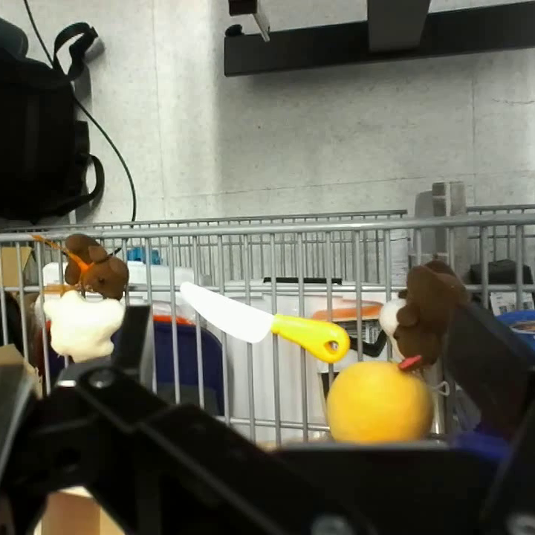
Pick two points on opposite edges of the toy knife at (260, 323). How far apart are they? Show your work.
Real size ≈ 12.3 cm
Endpoints: (190, 304), (348, 349)
Size in pixels = √((348 - 190)² + (349 - 304)²) = 164 px
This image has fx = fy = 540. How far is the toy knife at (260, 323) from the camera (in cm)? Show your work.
Distance from the camera = focal length × real size / size in pixels = 540 × 12.3 / 164 = 40.5 cm
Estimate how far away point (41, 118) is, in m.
1.052
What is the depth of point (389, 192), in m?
1.055
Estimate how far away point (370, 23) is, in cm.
80.7
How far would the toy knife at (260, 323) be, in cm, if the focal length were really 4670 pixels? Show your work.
Distance from the camera = focal length × real size / size in pixels = 4670 × 12.3 / 164 = 350.2 cm
